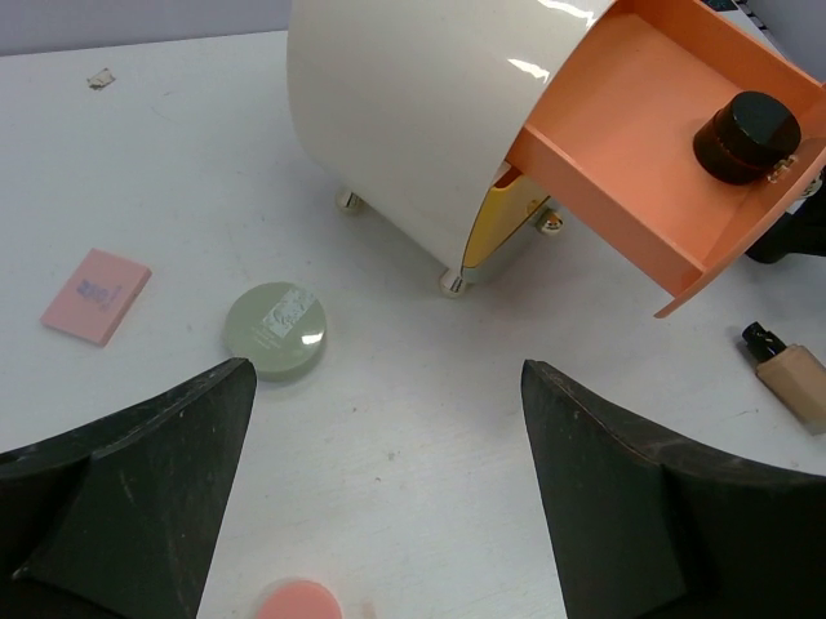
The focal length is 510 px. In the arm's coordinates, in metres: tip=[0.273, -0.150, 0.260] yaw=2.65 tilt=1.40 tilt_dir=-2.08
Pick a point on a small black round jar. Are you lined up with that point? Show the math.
Small black round jar: at (753, 134)
Spot straight below the gripper: (351, 503)
Gap right in the image ≈ 0.206 m
Gap up in the image ≈ 0.170 m
Image right, in the arm's axes = (cos(yaw), sin(yaw)) = (cos(2.65), sin(2.65)) = (-0.882, 0.472)
Image up, in the arm's axes = (-sin(yaw), cos(yaw)) = (-0.472, -0.882)
Move = gap right · image right + gap up · image up = 0.206 · (-0.882, 0.472) + 0.170 · (-0.472, -0.882) = (-0.262, -0.053) m
Goal = tip + move = (0.273, -0.150) + (-0.262, -0.053) = (0.011, -0.203) m
Length of the move = √((-0.262)² + (-0.053)²) = 0.267 m
Lined up (within 0.02 m)? 0.267 ≥ 0.02, so no
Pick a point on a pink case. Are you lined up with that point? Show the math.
Pink case: at (93, 302)
Spot straight below the gripper: (351, 503)
Gap right in the image ≈ -0.215 m
Gap up in the image ≈ 0.145 m
Image right, in the arm's axes = (cos(yaw), sin(yaw)) = (cos(2.65), sin(2.65)) = (-0.882, 0.472)
Image up, in the arm's axes = (-sin(yaw), cos(yaw)) = (-0.472, -0.882)
Move = gap right · image right + gap up · image up = -0.215 · (-0.882, 0.472) + 0.145 · (-0.472, -0.882) = (0.121, -0.229) m
Goal = tip + move = (0.273, -0.150) + (0.121, -0.229) = (0.394, -0.379) m
Length of the move = √(0.121² + (-0.229)²) = 0.259 m
Lined up (within 0.02 m)? 0.259 ≥ 0.02, so no
